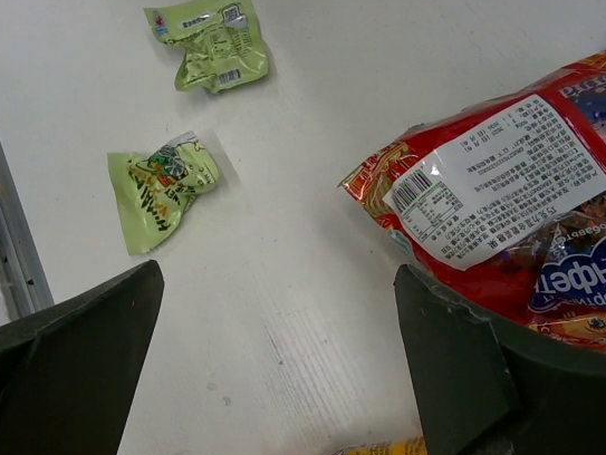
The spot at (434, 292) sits 116 mm from the camera.
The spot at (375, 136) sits 314 mm from the camera.
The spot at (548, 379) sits 62 mm from the camera.
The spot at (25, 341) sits 79 mm from the camera.
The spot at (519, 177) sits 219 mm from the camera.
